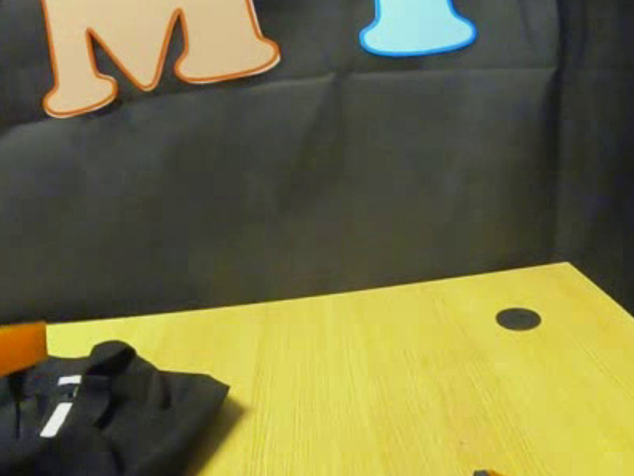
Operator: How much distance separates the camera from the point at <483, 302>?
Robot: 26.5 in
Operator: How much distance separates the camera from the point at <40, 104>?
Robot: 28.4 in
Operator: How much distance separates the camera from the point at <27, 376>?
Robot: 22.6 in
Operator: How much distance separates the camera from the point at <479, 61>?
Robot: 28.5 in
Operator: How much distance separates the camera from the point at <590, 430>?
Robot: 14.9 in
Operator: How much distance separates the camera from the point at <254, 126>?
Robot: 29.5 in
